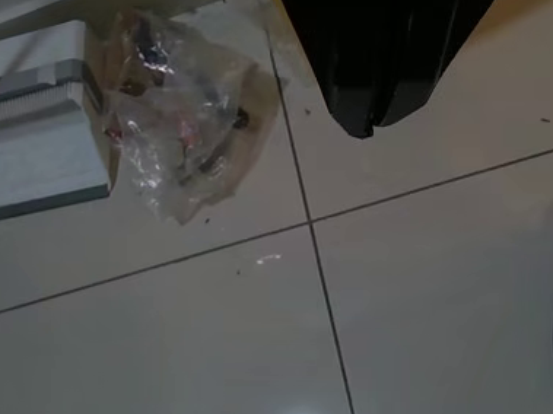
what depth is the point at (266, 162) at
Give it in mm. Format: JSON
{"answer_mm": 698}
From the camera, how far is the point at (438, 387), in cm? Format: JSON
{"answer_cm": 59.9}
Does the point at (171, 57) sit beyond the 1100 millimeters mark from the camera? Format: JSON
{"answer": false}
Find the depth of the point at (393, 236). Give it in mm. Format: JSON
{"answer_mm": 640}
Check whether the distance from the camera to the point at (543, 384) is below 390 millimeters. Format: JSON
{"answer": false}
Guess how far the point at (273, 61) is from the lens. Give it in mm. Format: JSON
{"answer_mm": 728}
